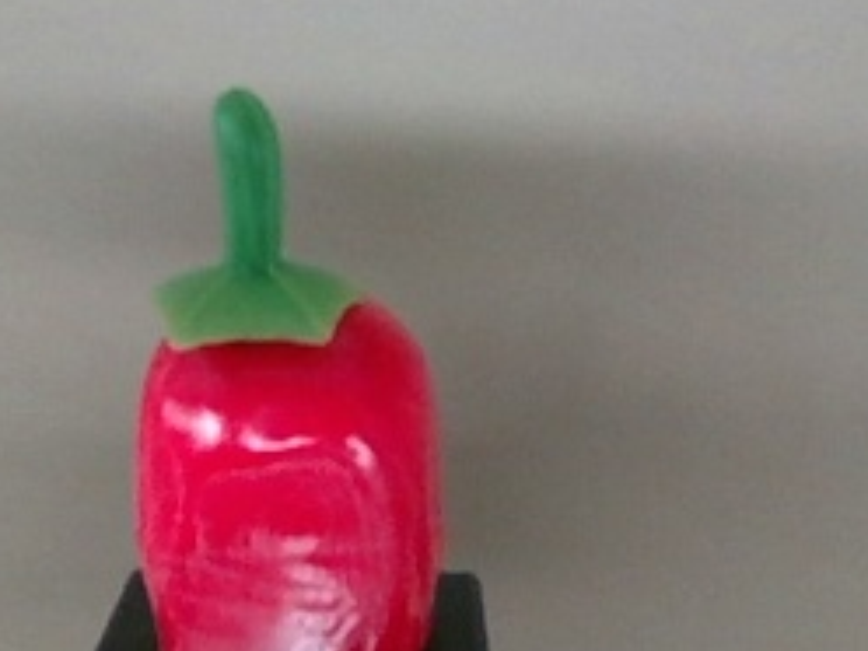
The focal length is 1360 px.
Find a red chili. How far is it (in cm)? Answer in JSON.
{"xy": [292, 533], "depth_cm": 13.3}
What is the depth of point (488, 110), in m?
0.31
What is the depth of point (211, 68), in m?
0.31
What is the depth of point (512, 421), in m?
0.32
